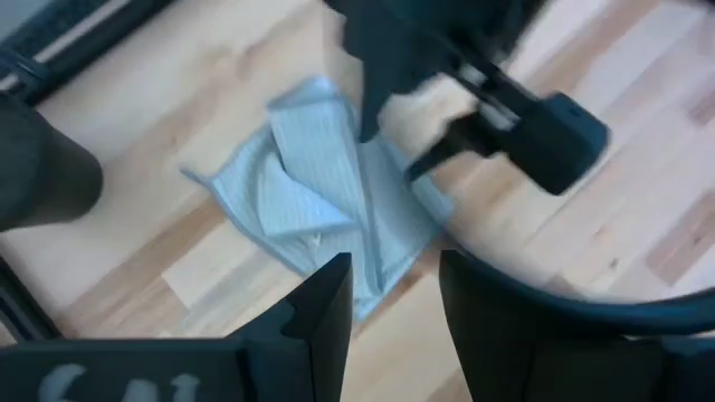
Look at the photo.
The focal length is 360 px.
From the viewpoint of this photo, the towel at column 324, row 201 is 0.369 m away.
Compared with the fingertips, the towel at column 324, row 201 sits off to the side by 0.048 m left.
